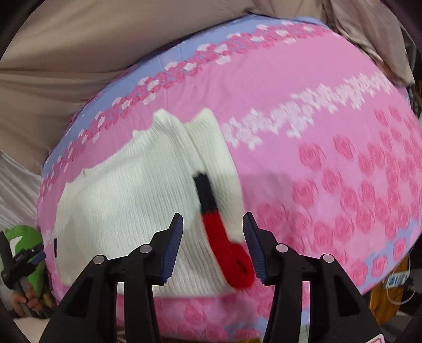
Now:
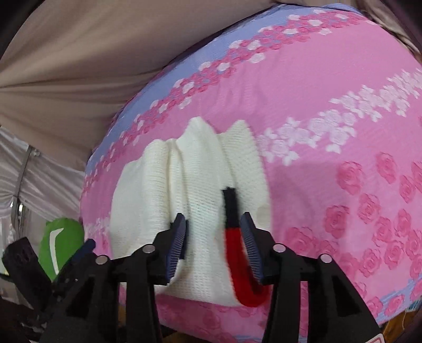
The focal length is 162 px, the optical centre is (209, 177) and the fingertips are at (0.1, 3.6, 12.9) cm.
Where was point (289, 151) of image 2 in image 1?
[253, 137]
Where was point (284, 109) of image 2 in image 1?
[247, 102]
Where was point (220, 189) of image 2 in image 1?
[191, 176]
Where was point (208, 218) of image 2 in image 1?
[181, 205]
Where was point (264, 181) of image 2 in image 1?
[232, 164]
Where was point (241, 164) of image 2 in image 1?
[209, 151]
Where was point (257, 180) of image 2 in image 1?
[226, 164]
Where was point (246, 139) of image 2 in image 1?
[212, 128]
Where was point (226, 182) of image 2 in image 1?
[197, 169]
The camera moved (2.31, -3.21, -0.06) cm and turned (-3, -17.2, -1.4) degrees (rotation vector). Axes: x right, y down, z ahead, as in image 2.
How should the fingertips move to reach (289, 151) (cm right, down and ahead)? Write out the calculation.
Match in image 1: (253, 137)
Lens distortion: large, but it mostly cancels out here
Corrected for the turn = (253, 137) rotated by (3, 17.2, 1.4) degrees = (314, 123)
Parallax in y = 123 − 151 = -28 px
Pixels from centre = 123 − 177 = -54 px
Depth = (focal length × move down − pixels from centre × move ahead) / parallax = (162 × (-3.21) − (-54) × (-0.06)) / (-28) = (-520.02 − 3.24) / (-28) = -523.26 / (-28) = 18.7 cm
Right of the camera ≈ 10.2 cm
Down from the camera ≈ -3.3 cm
From the fingertips = (right, down, depth) − fingertips = (10.2, -3.3, 18.7) − (0.1, 3.6, 12.9) = (10.1, -6.9, 5.8) cm
If I closed now, would that point be between the fingertips? no
